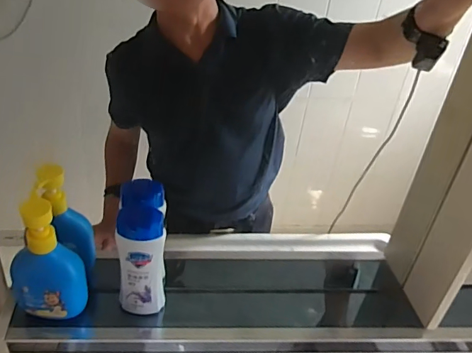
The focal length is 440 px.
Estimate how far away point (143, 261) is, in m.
0.521
